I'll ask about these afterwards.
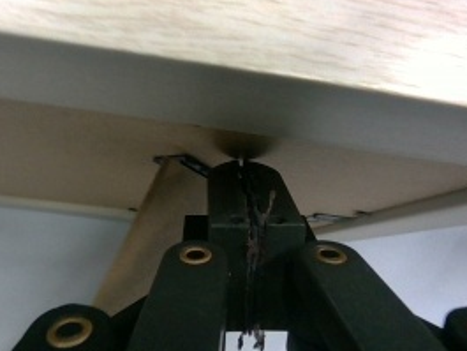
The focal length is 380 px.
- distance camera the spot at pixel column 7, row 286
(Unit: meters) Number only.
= 0.195
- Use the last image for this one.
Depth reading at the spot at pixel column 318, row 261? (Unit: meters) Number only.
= 0.072
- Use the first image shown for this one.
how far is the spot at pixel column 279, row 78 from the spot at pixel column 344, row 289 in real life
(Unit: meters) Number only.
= 0.038
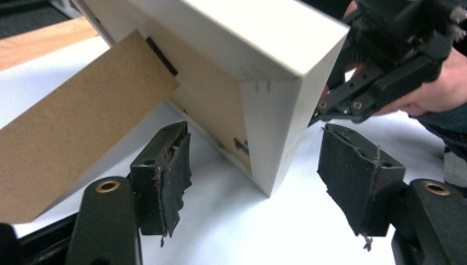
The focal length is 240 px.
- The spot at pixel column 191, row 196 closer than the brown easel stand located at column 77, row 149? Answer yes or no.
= no
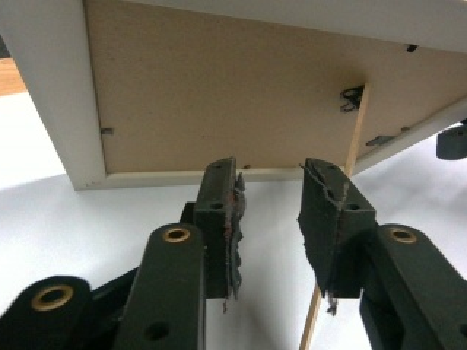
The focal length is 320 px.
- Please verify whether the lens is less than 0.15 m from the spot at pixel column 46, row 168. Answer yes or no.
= no
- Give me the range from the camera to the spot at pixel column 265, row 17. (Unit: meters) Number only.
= 0.102
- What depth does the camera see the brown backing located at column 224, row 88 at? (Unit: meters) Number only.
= 0.147
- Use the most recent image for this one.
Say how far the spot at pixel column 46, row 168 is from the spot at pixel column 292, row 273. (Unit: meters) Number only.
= 0.202
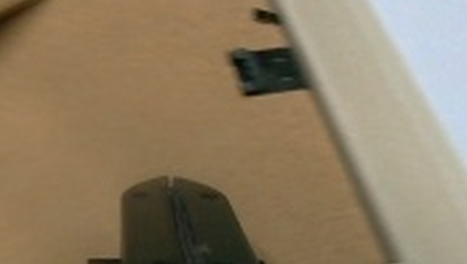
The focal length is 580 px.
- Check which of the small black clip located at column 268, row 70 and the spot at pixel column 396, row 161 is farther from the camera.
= small black clip located at column 268, row 70
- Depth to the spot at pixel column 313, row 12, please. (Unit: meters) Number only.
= 0.188
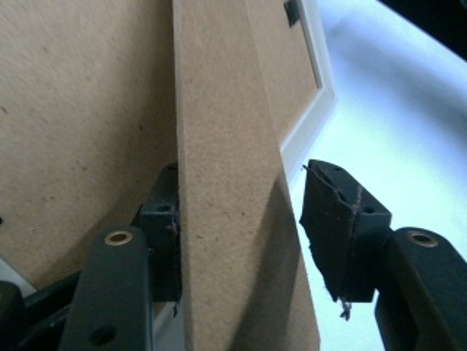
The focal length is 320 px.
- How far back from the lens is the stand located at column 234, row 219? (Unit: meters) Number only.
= 0.081
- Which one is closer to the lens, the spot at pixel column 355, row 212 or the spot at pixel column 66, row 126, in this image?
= spot at pixel column 355, row 212
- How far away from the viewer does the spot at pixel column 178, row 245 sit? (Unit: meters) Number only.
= 0.076
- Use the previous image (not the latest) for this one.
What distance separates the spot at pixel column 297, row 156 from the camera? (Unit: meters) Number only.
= 0.149
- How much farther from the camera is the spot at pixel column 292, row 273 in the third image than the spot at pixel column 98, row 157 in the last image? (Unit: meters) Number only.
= 0.110
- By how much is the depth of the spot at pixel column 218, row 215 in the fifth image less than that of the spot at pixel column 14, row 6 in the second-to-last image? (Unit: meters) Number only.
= 0.089
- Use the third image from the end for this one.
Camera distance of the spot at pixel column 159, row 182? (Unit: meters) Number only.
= 0.248
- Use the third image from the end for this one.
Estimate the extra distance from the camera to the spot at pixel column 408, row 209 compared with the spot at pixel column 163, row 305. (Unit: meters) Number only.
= 0.253
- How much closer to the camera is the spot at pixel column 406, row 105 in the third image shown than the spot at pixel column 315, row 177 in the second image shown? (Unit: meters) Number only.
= 0.077
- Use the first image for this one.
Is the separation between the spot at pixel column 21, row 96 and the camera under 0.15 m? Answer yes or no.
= yes
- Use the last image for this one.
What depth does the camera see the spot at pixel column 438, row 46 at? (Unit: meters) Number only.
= 0.415
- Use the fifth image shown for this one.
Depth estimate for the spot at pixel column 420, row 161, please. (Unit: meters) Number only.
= 0.274
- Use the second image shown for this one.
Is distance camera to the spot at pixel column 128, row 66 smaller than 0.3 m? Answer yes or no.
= yes
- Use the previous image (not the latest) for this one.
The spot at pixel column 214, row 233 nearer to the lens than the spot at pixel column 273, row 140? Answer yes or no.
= yes
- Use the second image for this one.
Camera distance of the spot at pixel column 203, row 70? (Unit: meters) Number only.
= 0.110
